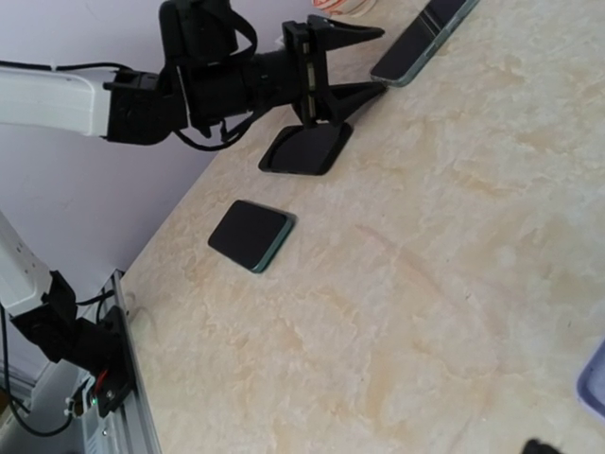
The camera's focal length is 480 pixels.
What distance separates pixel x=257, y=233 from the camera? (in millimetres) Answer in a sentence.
The depth is 532mm.
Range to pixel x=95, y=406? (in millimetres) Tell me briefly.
Roughly 593mm from the viewpoint.
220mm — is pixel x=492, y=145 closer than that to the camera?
no
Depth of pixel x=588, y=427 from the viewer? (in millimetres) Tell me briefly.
Roughly 214mm from the viewpoint.
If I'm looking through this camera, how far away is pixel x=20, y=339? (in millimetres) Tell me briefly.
Around 778mm.
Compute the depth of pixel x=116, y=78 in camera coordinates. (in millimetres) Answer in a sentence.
I'd say 436mm.
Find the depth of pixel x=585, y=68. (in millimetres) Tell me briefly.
Roughly 340mm from the viewpoint.
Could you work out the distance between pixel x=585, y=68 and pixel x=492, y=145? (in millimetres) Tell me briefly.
99mm
